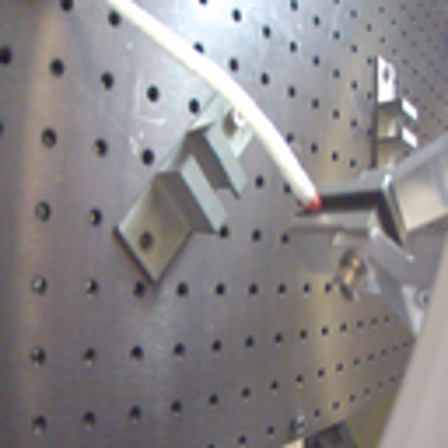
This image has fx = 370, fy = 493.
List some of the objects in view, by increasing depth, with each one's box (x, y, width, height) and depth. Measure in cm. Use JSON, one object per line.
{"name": "metal bracket", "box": [119, 98, 133, 182], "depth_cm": 17.9}
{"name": "metal bracket", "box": [374, 56, 42, 112], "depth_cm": 28.8}

